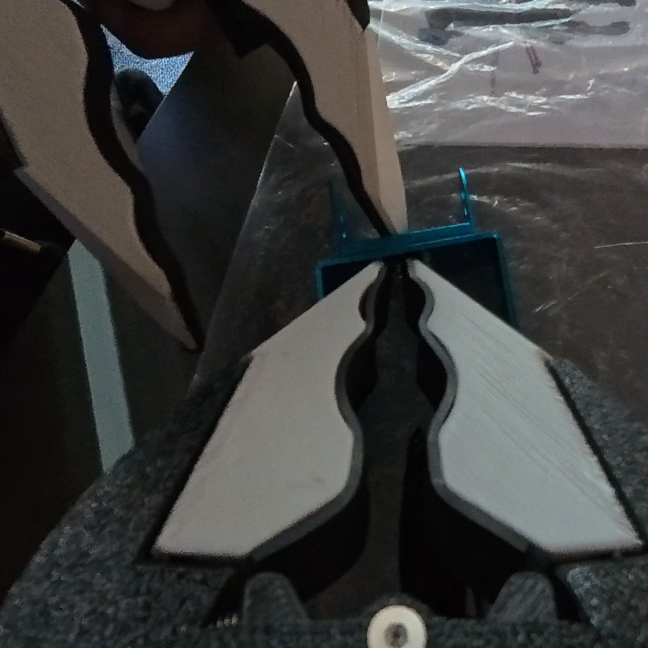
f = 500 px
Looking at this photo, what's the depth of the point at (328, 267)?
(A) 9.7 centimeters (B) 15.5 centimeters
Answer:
B
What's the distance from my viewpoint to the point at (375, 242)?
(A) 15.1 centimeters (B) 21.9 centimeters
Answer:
A
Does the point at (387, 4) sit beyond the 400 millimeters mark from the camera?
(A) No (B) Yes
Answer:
A
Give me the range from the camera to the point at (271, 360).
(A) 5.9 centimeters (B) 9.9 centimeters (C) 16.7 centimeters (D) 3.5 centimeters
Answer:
B
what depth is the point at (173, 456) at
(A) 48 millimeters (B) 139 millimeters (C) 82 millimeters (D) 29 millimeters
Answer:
C
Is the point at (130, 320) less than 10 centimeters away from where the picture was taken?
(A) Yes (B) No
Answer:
B
